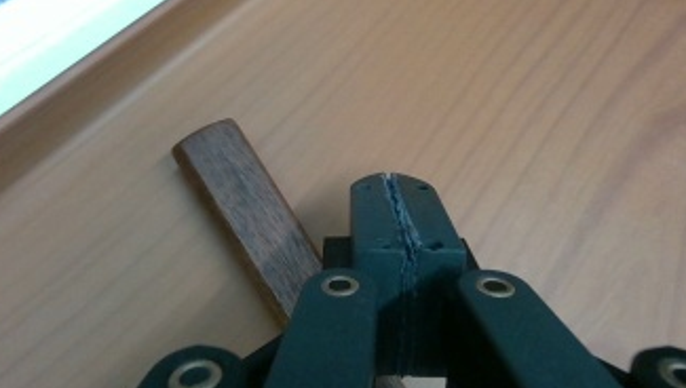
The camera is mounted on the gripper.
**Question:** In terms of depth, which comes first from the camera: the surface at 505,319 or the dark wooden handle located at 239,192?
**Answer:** The nearer one is the surface at 505,319.

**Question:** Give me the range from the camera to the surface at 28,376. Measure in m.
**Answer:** Maybe 0.088 metres.

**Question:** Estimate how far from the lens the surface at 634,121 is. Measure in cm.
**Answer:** About 14.9 centimetres from the camera.

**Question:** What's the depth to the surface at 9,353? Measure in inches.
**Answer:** The surface at 9,353 sits about 3.5 inches away.

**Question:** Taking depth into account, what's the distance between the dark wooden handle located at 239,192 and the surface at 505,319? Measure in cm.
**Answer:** It comes to 6.4 centimetres.

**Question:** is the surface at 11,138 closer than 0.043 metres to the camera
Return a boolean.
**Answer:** false

